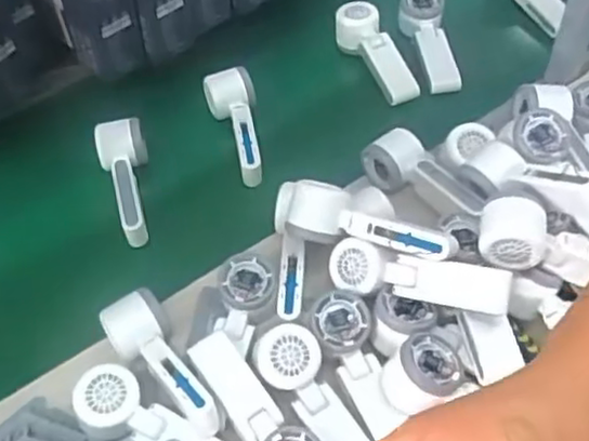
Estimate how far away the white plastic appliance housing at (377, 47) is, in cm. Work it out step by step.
Opposite edges: (344, 4), (400, 105)
Real span ≈ 15.2 cm
Apparent span = sqrt((400 - 344)^2 + (105 - 4)^2) = 115 px
Focal length ≈ 730 px
Depth = focal length * real span / apparent span = 730 * 15.2 / 115 = 96.5 cm
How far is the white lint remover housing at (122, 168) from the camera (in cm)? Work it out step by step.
Opposite edges: (111, 120), (146, 244)
Real span ≈ 14.7 cm
Apparent span = sqrt((146 - 111)^2 + (244 - 120)^2) = 129 px
Depth = focal length * real span / apparent span = 730 * 14.7 / 129 = 83.2 cm
